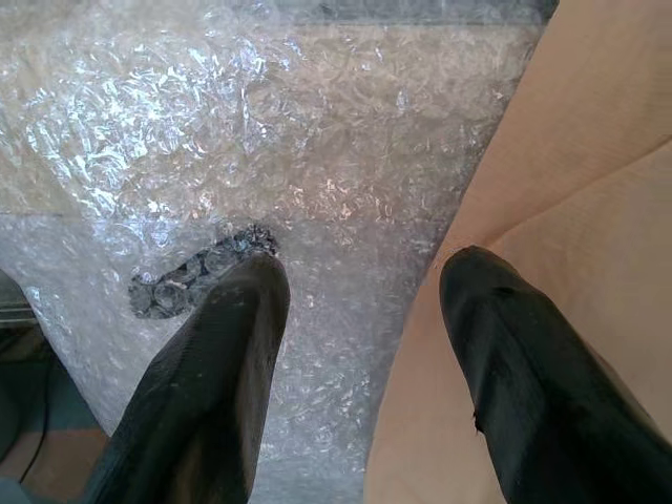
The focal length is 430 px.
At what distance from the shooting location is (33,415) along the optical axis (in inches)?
23.89

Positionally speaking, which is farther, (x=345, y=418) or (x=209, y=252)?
(x=345, y=418)

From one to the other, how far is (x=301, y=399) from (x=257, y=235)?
3.14 inches

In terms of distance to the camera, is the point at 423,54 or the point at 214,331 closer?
the point at 214,331

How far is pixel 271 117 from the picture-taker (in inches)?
4.82

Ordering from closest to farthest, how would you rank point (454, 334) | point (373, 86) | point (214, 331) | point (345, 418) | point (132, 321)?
point (214, 331) → point (454, 334) → point (373, 86) → point (132, 321) → point (345, 418)

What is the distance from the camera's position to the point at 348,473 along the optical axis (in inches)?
8.00

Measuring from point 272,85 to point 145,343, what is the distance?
4.22 inches

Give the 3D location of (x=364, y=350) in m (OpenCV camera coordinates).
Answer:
(0.010, 0.039, 0.165)

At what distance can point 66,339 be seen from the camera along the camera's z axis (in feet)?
0.582

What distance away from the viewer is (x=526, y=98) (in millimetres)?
117

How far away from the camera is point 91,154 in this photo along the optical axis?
0.423 feet

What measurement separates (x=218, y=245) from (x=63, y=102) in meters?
0.061

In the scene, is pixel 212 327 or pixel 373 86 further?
pixel 373 86

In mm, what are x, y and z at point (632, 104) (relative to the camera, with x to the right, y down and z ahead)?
(79, -39, 113)

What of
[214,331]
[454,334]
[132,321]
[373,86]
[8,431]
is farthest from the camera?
[8,431]

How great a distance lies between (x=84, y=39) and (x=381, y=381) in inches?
6.06

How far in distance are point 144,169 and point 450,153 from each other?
9.4 cm

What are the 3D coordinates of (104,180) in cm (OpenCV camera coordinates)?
(-7.4, -2.2, 13.2)

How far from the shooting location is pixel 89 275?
0.150m

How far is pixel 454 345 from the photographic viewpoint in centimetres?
10.0

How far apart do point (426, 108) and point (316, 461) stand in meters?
0.165

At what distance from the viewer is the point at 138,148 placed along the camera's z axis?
0.128 meters
